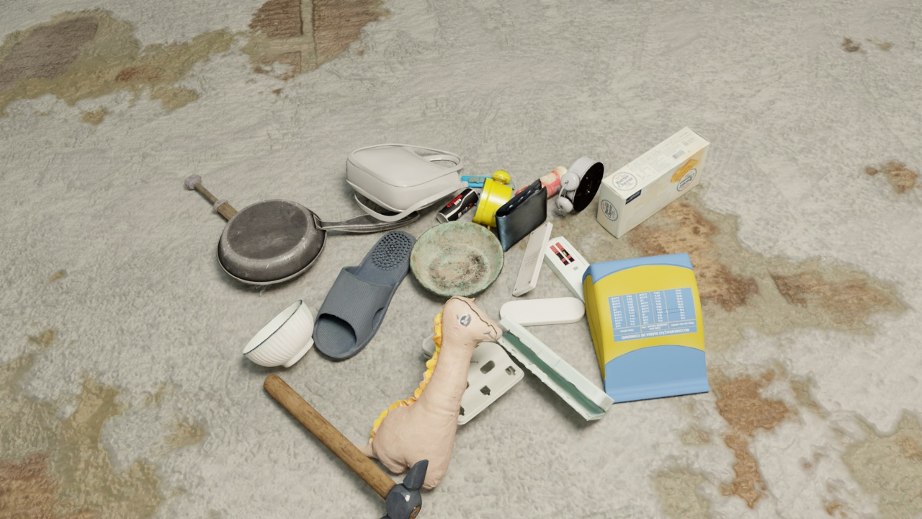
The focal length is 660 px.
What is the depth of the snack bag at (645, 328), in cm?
99.6
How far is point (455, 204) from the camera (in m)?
1.17
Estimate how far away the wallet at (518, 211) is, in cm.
113.2
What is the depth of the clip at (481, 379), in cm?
98.9
